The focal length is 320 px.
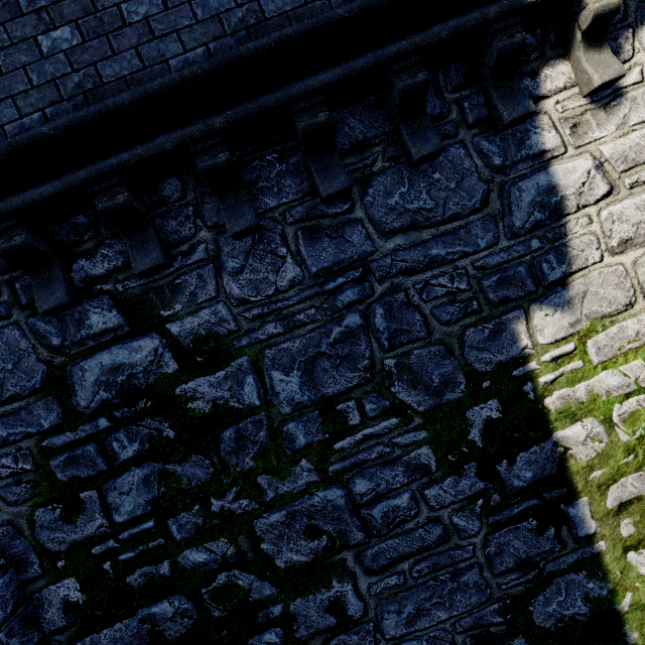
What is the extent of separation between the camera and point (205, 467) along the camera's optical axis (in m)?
3.49

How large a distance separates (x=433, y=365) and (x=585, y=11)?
12.2ft

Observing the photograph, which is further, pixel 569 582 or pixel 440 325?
pixel 569 582

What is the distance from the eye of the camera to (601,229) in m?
3.53

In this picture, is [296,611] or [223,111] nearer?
[223,111]

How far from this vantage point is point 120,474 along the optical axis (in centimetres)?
346

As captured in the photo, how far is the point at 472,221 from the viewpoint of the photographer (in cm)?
347

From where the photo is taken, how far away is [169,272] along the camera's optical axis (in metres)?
3.36

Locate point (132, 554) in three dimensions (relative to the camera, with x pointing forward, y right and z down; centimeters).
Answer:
(351, -207, 253)

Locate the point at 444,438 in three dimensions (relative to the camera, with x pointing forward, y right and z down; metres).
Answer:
(3.59, 1.36, 1.29)

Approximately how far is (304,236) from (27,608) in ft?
16.2

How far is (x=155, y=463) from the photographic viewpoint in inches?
136

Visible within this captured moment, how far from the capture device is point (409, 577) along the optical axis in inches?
144

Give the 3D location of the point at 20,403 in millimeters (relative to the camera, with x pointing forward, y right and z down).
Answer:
(3371, -3155, 848)

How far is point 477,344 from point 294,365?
2011mm

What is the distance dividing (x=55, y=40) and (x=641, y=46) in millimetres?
5739

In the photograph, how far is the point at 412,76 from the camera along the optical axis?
301 cm

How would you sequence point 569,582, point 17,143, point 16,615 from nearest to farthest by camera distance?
1. point 17,143
2. point 16,615
3. point 569,582

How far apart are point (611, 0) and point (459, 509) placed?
5.32m

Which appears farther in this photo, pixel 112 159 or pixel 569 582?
pixel 569 582

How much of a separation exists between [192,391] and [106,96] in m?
2.81

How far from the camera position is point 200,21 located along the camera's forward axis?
2.78 metres

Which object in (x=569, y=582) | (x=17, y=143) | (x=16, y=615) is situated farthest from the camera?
(x=569, y=582)
